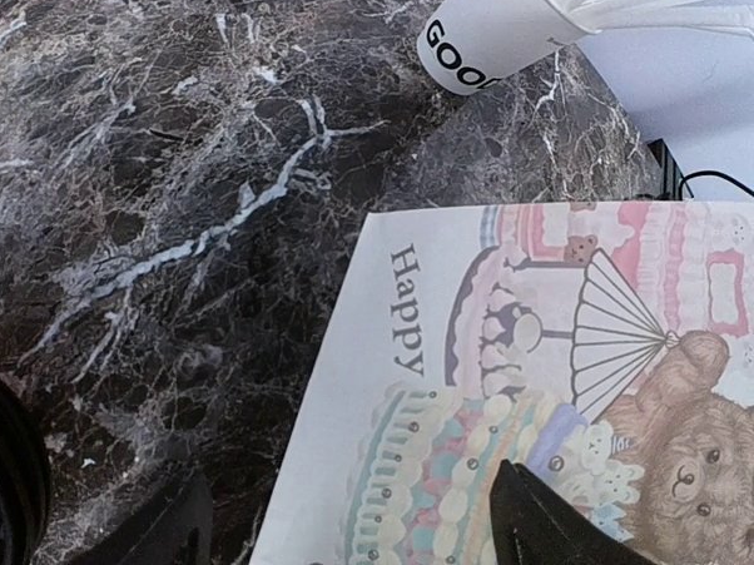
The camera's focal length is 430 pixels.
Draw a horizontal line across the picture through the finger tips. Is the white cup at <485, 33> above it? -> Yes
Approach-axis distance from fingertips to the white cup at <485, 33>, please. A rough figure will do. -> 8 in
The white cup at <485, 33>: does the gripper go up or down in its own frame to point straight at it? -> Up
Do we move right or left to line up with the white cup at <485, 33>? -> Right
